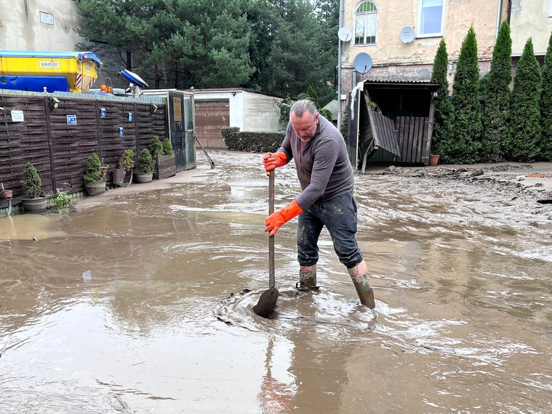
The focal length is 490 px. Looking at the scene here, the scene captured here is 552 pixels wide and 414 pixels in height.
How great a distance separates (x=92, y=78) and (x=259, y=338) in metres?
8.73

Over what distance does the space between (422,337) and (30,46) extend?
20808 millimetres

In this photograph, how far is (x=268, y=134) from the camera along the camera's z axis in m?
21.4

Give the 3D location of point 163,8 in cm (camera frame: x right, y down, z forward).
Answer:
(-569, -998, 2431)

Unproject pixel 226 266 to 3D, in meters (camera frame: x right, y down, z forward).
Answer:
(-0.51, 0.62, 5.03)

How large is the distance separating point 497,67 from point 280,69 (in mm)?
15362

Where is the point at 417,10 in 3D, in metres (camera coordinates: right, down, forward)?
(5.01, -6.97, 17.52)

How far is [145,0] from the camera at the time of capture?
23.3 metres

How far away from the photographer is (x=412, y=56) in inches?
705

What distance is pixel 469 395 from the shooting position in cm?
271

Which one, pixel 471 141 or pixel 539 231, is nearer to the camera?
pixel 539 231

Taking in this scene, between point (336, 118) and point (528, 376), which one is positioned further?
point (336, 118)

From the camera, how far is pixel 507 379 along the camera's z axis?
2883mm

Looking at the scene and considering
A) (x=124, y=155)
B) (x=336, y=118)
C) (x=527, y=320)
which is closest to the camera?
(x=527, y=320)

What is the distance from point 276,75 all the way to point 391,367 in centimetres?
2785

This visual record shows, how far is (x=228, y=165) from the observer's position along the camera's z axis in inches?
630

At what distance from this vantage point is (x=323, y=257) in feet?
17.9

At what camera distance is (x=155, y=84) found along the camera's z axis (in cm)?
2619

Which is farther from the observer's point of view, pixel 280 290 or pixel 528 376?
pixel 280 290

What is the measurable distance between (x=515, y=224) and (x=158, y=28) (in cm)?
2142

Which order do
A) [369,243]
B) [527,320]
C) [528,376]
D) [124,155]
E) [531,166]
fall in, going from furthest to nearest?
1. [531,166]
2. [124,155]
3. [369,243]
4. [527,320]
5. [528,376]

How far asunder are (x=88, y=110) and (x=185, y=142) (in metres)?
4.73

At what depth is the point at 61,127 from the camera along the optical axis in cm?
898
